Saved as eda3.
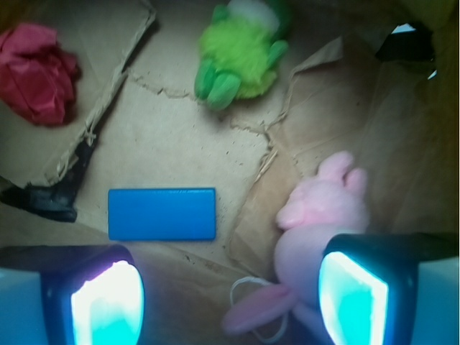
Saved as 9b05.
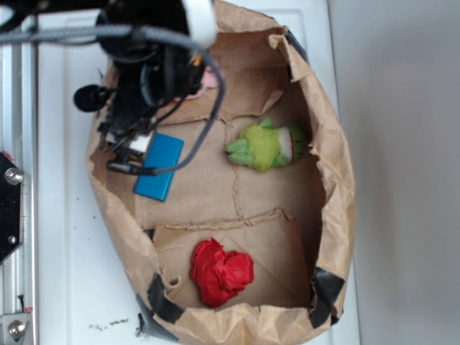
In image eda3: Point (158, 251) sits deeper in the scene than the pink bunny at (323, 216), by 0.03 m.
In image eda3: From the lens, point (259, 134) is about 0.15 m away.
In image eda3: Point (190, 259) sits 0.14 m from the camera.
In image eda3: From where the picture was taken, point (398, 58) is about 0.13 m away.
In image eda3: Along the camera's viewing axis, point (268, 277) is 0.14 m out.
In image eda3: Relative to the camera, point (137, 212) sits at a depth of 0.14 m.
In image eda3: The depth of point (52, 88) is 0.13 m.
